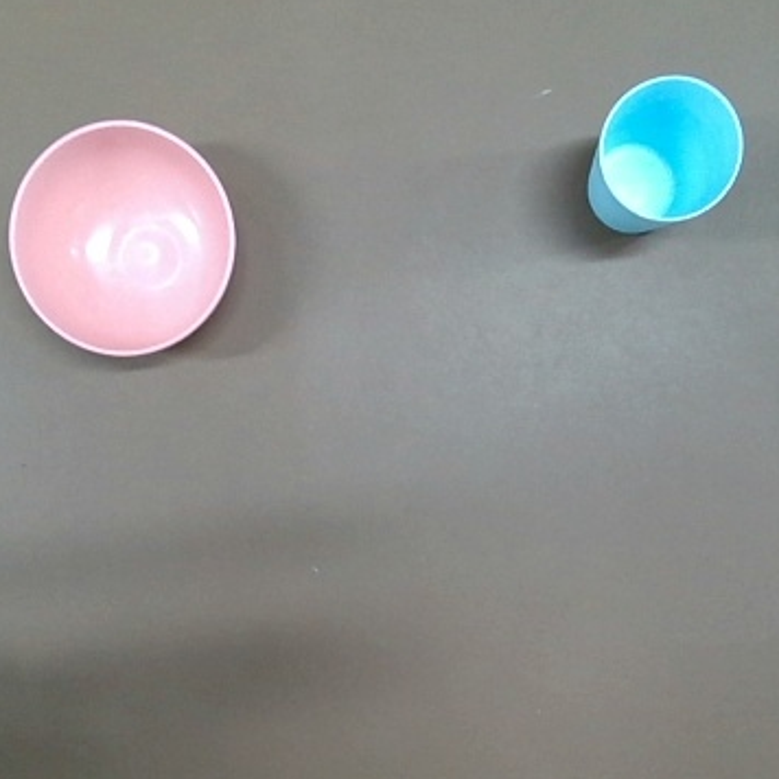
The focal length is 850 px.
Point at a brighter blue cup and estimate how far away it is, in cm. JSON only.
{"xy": [670, 147], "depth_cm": 50.9}
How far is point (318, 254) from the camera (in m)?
0.543
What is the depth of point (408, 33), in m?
0.526
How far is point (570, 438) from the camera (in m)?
0.549
